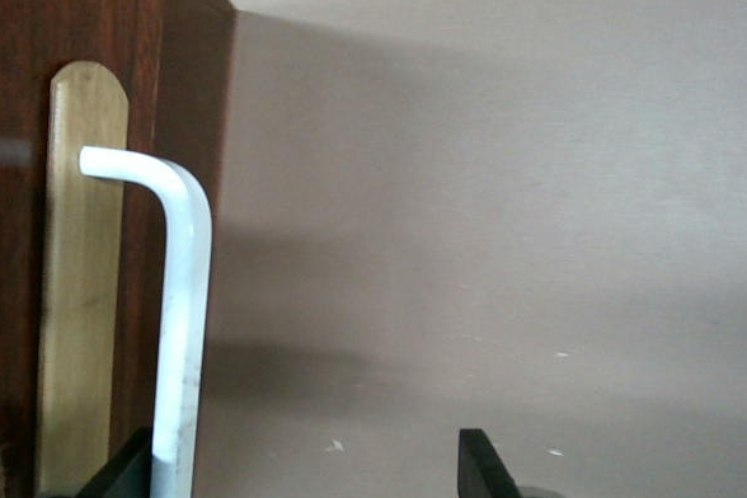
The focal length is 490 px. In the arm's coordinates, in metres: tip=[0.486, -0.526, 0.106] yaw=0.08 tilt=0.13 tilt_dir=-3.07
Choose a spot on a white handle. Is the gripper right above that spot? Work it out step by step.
White handle: at (182, 352)
Spot straight below the gripper: (353, 360)
Error right in the image ≈ -0.027 m
Error up in the image ≈ 0.044 m
Image right, in the arm's axes = (cos(yaw), sin(yaw)) = (cos(0.08), sin(0.08)) = (0.997, 0.080)
Image up, in the arm's axes = (-sin(yaw), cos(yaw)) = (-0.080, 0.997)
Move = error right × image right + error up × image up = -0.027 × (0.997, 0.080) + 0.044 × (-0.080, 0.997) = (-0.030, 0.042) m
Target = tip + move = (0.486, -0.526) + (-0.030, 0.042) = (0.456, -0.484) m
Distance to move = √((-0.030)² + 0.042²) = 0.052 m
Lined up (within 0.02 m)? 0.052 ≥ 0.02, so no
